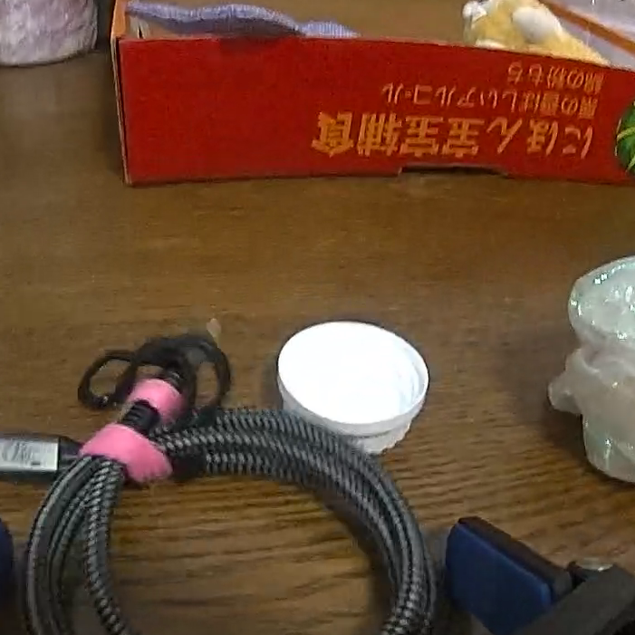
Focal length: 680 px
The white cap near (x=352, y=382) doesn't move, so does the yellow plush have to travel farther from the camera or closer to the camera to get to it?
closer
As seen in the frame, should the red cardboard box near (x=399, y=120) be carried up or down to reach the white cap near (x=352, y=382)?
down
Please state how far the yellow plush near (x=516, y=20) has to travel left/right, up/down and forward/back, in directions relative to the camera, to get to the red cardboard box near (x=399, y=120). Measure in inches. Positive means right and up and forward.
-2.9, -2.6, -0.2
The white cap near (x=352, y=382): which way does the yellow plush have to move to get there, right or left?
left
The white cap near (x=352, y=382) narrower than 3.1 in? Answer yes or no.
Yes.
